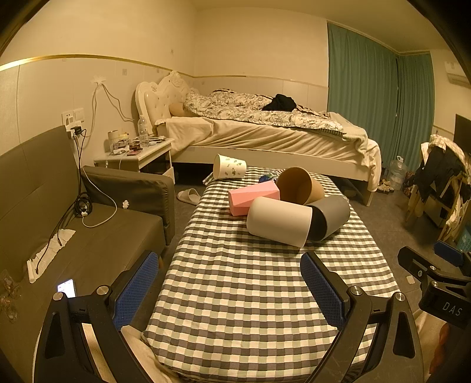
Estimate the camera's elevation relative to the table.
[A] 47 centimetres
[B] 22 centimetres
[B]
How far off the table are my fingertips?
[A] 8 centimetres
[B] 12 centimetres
[B]
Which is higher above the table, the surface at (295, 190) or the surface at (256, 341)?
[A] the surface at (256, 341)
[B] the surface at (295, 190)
[B]
